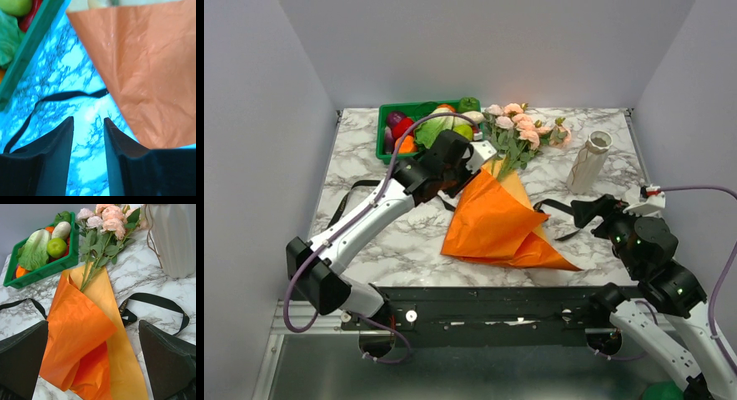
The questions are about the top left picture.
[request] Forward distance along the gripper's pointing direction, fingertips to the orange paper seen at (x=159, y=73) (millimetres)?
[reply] 147 mm
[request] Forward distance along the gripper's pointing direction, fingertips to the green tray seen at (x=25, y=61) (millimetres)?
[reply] 234 mm
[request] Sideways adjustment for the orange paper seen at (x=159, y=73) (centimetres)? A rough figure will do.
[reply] right 13 cm
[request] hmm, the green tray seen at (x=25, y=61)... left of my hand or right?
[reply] left
